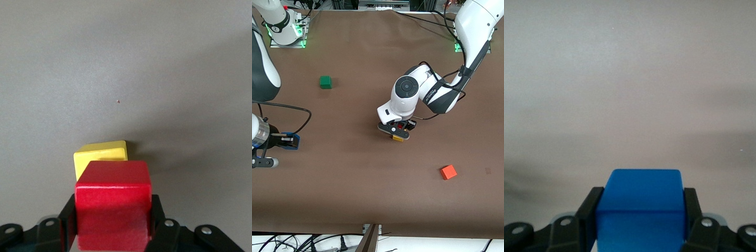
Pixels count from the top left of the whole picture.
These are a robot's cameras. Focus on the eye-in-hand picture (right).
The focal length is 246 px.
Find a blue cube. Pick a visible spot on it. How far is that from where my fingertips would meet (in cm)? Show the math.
Where the fingertips would meet: pixel (645, 201), depth ≈ 16.4 cm
Blue cube: pixel (641, 215), depth ≈ 13.0 cm
Forward = object depth − fingertip depth = 13.0 − 16.4 = -3.4 cm
Right of the fingertips ≈ 0.0 cm
Down from the fingertips ≈ -0.5 cm
Distance = √(forward² + right² + down²) = √((-3.4)² + 0.0² + (-0.5)²) = 3.4 cm
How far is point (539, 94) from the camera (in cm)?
42.8
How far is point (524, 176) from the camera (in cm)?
46.3
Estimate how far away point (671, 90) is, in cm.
40.3
